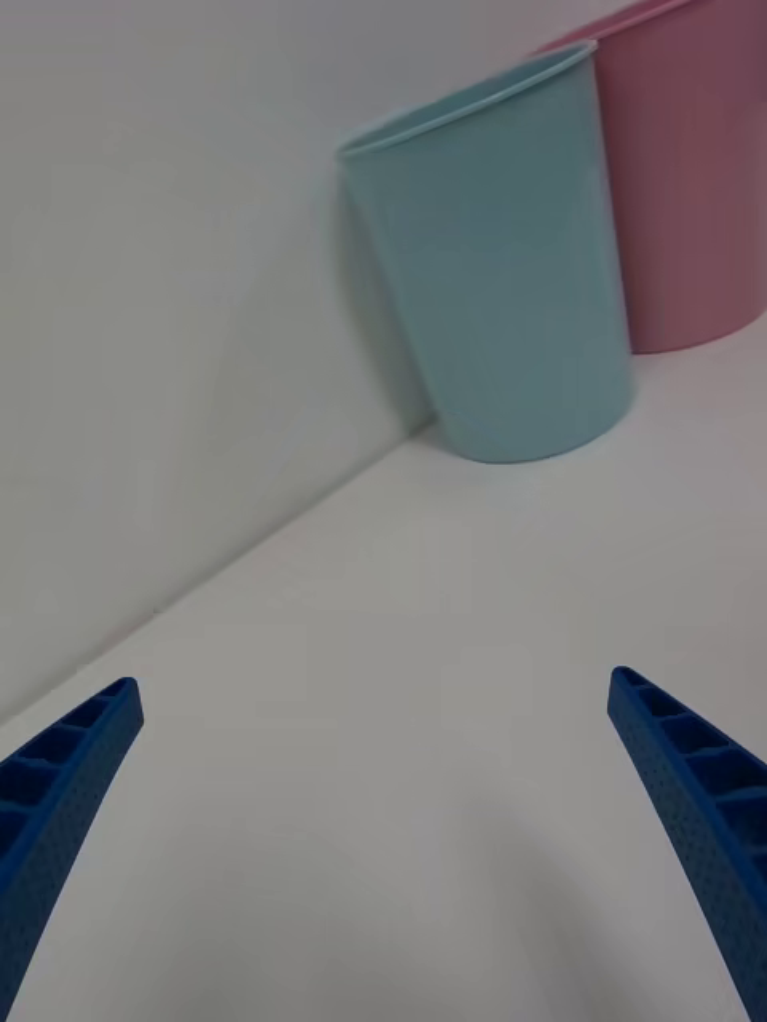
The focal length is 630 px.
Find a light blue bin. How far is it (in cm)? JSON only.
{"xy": [496, 235], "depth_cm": 35.9}
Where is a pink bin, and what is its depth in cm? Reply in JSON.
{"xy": [679, 104], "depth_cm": 39.2}
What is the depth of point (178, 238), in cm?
39.8
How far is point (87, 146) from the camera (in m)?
0.36
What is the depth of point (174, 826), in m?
0.30
